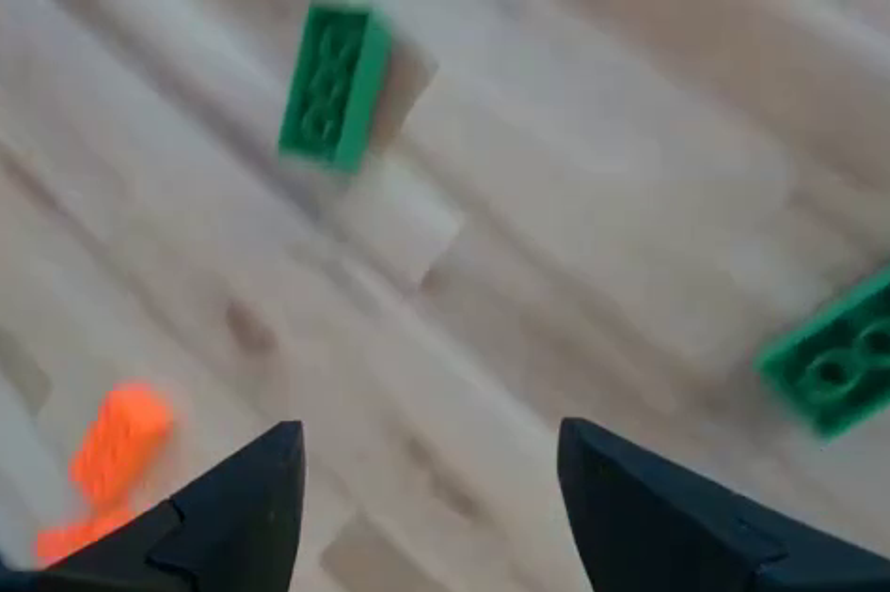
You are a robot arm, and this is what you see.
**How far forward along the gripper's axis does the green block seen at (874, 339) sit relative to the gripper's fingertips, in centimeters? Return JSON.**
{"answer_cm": 8.4}

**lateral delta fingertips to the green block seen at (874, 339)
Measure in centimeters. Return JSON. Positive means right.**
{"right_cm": 14.6}

